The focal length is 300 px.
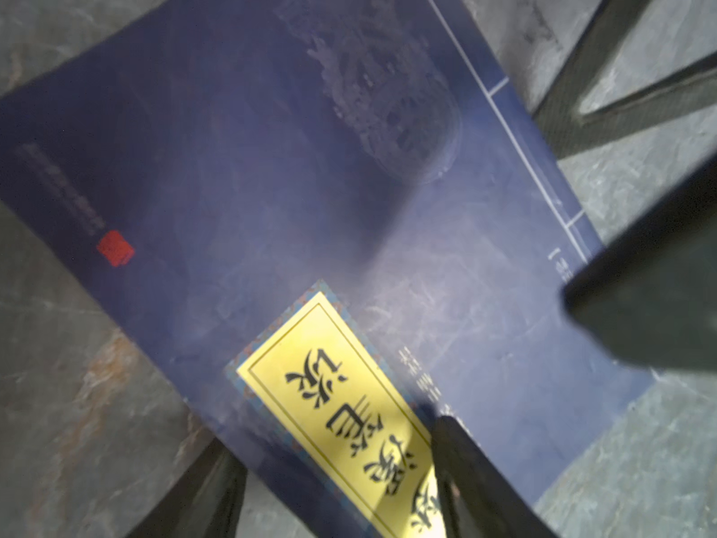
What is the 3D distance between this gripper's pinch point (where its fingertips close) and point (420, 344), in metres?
0.039

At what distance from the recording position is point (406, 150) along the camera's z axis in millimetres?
92

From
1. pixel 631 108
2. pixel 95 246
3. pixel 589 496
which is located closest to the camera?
pixel 95 246

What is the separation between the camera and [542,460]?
0.110m

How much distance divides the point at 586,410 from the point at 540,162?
0.083 metres

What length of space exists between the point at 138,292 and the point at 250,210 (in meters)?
0.034

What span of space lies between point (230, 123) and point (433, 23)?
0.067 meters

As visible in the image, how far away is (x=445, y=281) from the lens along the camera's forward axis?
0.097 meters

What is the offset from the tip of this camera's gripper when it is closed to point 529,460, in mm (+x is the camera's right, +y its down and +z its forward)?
(66, 11, 14)

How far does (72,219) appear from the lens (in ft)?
0.224

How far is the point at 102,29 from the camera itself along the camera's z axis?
8.1 cm

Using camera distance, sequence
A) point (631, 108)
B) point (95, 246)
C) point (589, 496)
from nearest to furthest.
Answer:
point (95, 246), point (631, 108), point (589, 496)

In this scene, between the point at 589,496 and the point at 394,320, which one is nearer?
the point at 394,320

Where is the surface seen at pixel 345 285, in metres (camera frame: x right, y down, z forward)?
(-0.004, 0.004, 0.088)

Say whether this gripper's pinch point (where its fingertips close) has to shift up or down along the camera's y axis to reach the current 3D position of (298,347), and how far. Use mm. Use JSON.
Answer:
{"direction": "up", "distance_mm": 29}

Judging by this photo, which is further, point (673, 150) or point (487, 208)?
point (673, 150)

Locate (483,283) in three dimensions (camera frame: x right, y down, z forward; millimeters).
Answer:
(40, 4, 101)

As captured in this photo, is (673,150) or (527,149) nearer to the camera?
(527,149)

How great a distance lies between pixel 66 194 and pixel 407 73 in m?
0.096

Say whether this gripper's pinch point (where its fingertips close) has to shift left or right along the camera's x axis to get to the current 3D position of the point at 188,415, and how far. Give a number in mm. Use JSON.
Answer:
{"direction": "left", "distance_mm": 46}

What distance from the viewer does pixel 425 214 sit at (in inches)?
3.73

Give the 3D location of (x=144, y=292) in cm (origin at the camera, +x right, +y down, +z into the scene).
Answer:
(-5.4, 0.5, 7.3)

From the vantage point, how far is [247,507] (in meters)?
0.098

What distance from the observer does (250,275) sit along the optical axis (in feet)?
0.263

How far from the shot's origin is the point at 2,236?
0.078 m

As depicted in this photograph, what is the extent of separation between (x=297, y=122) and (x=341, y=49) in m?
0.024

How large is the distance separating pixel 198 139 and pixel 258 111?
17 millimetres
